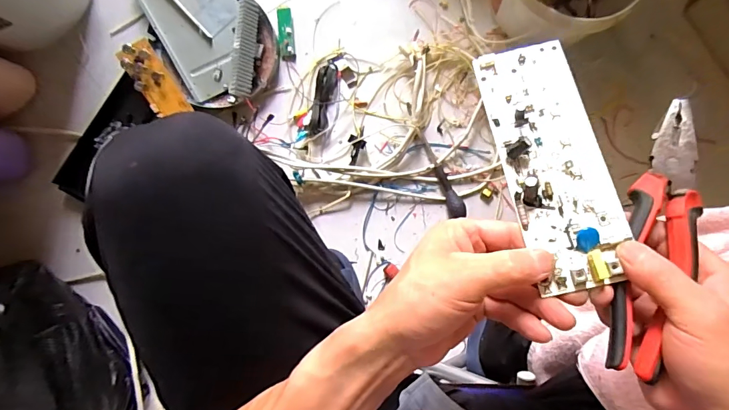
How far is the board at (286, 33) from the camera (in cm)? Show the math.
Edge pixels: (283, 6), (287, 61)
Physical size across the view ≈ 9.4 cm
Size in the image = √((287 − 283)² + (61 − 6)²) = 55 px
Focal length ≈ 420 px
Distance = focal length × physical size / size in the image = 420 × 9.4 / 55 = 71.8 cm
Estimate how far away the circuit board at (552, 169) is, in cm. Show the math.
Edge pixels: (517, 48), (593, 287)
Physical size across the view ≈ 18.3 cm
Size in the image = √((593 − 517)² + (287 − 48)²) = 251 px
Distance = focal length × physical size / size in the image = 420 × 18.3 / 251 = 30.6 cm
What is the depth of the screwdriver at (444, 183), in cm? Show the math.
Edge pixels: (421, 130), (453, 219)
Physical size across the view ≈ 16.6 cm
Size in the image = √((453 − 421)² + (219 − 130)²) = 95 px
Distance = focal length × physical size / size in the image = 420 × 16.6 / 95 = 73.4 cm
